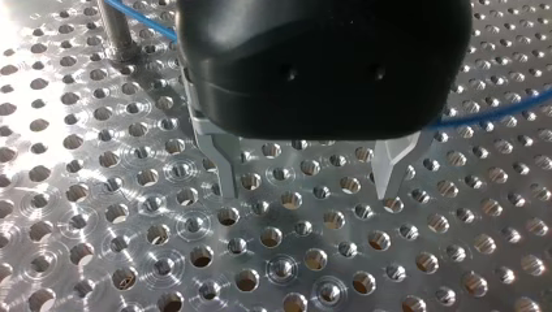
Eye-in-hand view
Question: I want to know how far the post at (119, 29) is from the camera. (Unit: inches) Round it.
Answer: 8 inches

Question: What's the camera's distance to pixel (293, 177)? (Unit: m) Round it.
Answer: 0.18 meters

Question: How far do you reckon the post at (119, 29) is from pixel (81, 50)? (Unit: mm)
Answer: 33 millimeters

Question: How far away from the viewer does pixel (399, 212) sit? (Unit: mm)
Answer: 173 millimeters

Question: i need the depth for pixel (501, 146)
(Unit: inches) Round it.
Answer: 8 inches

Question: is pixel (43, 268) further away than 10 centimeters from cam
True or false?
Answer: true

